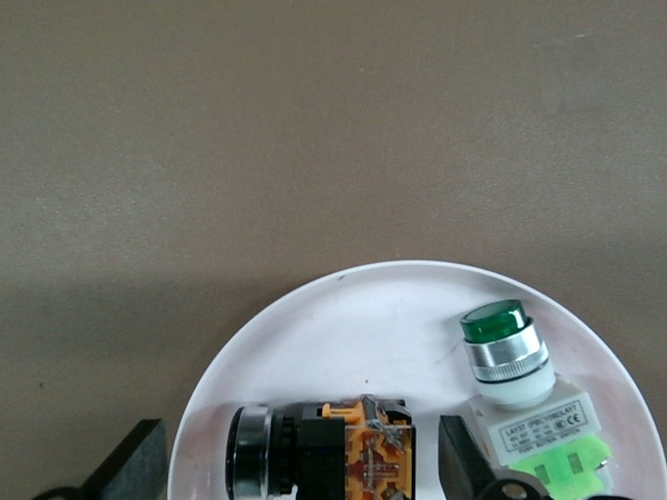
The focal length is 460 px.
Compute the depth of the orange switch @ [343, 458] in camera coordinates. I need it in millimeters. 159mm
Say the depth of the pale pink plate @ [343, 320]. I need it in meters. 0.185m
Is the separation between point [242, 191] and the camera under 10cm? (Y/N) N
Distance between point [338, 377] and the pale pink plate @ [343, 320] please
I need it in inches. 0.9in
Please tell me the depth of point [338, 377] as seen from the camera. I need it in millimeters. 186mm
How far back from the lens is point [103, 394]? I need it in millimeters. 194mm
